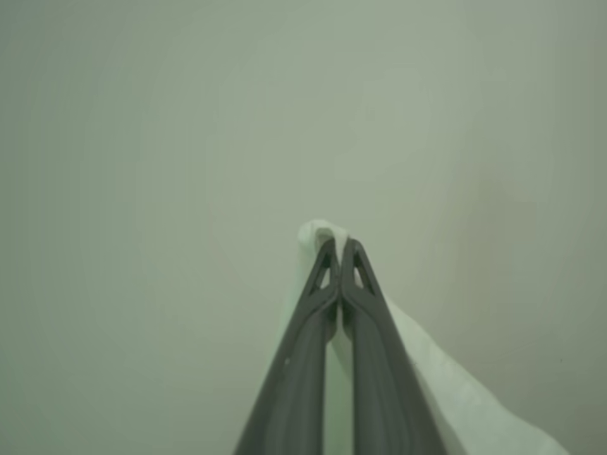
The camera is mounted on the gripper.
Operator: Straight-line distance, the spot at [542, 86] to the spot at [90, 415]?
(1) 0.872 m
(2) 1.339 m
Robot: (1) 0.872 m
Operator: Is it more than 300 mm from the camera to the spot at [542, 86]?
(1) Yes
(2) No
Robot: (1) Yes
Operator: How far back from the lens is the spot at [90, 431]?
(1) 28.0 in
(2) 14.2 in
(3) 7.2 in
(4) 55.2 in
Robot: (2) 14.2 in
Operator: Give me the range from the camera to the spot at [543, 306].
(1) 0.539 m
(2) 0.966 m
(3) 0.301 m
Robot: (1) 0.539 m
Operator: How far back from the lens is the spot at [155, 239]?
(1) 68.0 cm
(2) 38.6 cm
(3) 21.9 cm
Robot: (2) 38.6 cm
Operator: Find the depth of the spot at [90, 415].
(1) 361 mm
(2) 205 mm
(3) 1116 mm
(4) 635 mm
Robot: (1) 361 mm
